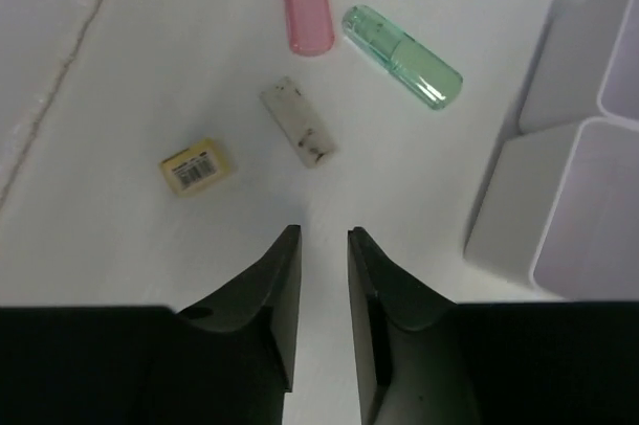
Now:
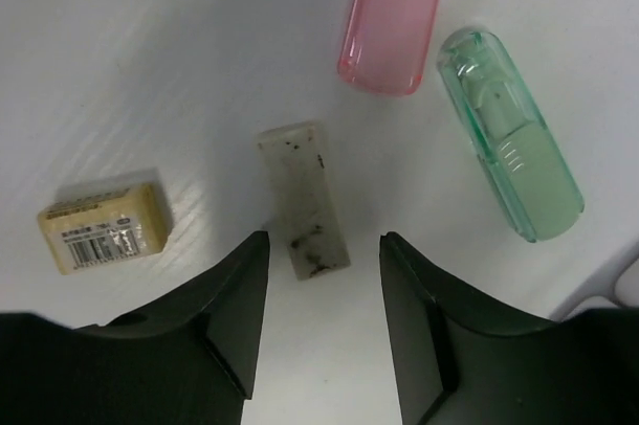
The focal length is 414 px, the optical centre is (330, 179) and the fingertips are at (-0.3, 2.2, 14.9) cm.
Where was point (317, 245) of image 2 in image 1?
[314, 141]
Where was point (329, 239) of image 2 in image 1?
[319, 135]
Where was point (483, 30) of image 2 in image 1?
[359, 5]
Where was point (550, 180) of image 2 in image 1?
[430, 67]
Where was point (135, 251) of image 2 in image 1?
[213, 171]
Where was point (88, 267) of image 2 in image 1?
[190, 186]
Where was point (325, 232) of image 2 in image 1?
[316, 132]
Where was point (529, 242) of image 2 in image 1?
[438, 107]
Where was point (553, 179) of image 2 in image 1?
[432, 66]
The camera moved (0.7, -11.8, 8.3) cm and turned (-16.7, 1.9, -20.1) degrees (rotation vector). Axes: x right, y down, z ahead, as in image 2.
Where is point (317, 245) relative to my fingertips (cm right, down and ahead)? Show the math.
In image 1: (314, 141)
Lens distortion: small
With the camera's turn undone = (314, 141) rotated by (16.7, -1.9, 20.1) degrees = (336, 9)
Parallax in y = 9 - 245 = -236 px
Pixels from centre = 9 - 179 = -170 px
Depth = (focal length * move down - pixels from centre * move ahead) / parallax = (414 * (-11.8) - (-170) * 8.3) / (-236) = (-4885.2 - (-1411)) / (-236) = -3474.2 / (-236) = 14.7 cm
Right of the camera = (x - centre x) * depth / focal length = (317 - 330) * 14.7 / 414 = -0.5 cm
Down from the camera = (y - centre y) * depth / focal length = (245 - 179) * 14.7 / 414 = 2.3 cm
From the fingertips = (right, down, depth) - fingertips = (-0.5, 2.3, 14.7) - (-0.3, 2.2, 14.9) = (-0.2, 0.1, -0.2) cm
Is that point where the fingertips would close? yes
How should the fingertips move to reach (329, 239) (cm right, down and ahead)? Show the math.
In image 1: (319, 135)
Lens distortion: small
With the camera's turn undone = (319, 135) rotated by (16.7, -1.9, 20.1) degrees = (343, 4)
Parallax in y = 4 - 239 = -235 px
Pixels from centre = 4 - 179 = -175 px
Depth = (focal length * move down - pixels from centre * move ahead) / parallax = (414 * (-11.8) - (-175) * 8.3) / (-235) = (-4885.2 - (-1452.5)) / (-235) = -3432.7 / (-235) = 14.6 cm
Right of the camera = (x - centre x) * depth / focal length = (329 - 330) * 14.6 / 414 = 0.0 cm
Down from the camera = (y - centre y) * depth / focal length = (239 - 179) * 14.6 / 414 = 2.1 cm
From the fingertips = (right, down, depth) - fingertips = (0.0, 2.1, 14.6) - (-0.3, 2.2, 14.9) = (0.3, -0.1, -0.3) cm
Is that point where the fingertips would close? yes
